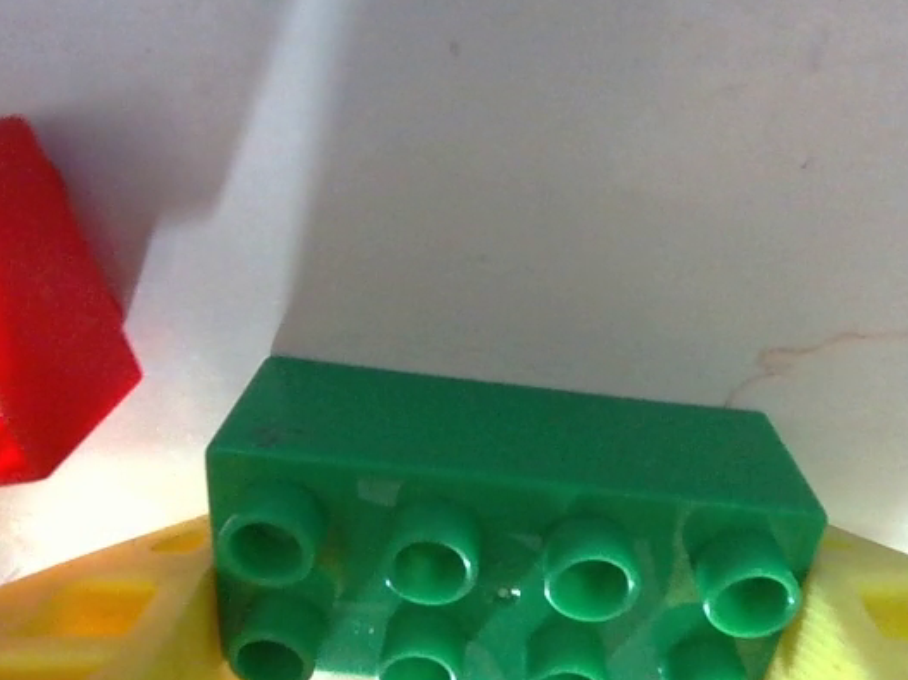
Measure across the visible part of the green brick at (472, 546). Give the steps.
Real size ≈ 6.2 cm
Endpoints: (210, 516), (800, 584)
Size in pixels = √((800 − 210)² + (584 − 516)²) = 594 px
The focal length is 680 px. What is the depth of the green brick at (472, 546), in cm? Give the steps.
Depth = focal length × real size / size in pixels = 680 × 6.2 / 594 = 7.1 cm
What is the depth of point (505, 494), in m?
0.07
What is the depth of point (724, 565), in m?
0.07
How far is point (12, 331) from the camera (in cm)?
6.2
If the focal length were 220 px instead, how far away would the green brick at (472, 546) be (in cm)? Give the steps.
Depth = focal length × real size / size in pixels = 220 × 6.2 / 594 = 2.3 cm
